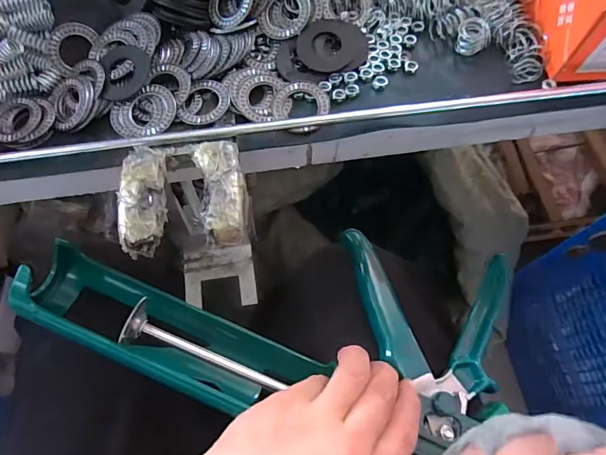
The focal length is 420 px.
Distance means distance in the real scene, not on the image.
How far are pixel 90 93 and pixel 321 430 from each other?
27.0cm

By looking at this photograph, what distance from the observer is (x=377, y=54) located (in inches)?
12.65

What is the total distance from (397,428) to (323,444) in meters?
0.050

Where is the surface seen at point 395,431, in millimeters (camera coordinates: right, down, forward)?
(53, 117, 254)

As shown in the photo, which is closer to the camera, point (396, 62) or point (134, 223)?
point (134, 223)

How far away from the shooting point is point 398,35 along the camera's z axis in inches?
13.05

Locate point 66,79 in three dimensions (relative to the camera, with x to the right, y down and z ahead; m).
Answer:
(-0.179, -0.112, 0.299)

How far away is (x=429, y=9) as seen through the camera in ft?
1.093

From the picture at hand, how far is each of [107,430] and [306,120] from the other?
27.4cm

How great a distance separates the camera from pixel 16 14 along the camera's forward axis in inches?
12.34

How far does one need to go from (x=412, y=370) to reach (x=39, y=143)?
31.9cm

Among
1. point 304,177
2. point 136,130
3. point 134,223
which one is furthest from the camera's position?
point 304,177

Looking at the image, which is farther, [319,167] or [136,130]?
[319,167]

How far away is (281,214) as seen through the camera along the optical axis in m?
0.569

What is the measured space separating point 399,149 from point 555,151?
73.2 cm

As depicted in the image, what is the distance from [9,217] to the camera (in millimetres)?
760

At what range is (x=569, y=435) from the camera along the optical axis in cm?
15.3

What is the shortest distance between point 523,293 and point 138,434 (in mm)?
633

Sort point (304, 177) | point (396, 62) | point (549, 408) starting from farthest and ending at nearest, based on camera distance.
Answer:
point (549, 408), point (304, 177), point (396, 62)

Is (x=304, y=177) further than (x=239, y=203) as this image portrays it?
Yes

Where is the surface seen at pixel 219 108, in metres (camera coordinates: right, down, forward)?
(-0.060, -0.086, 0.296)

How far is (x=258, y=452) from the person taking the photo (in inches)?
9.20

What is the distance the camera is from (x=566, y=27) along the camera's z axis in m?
0.294
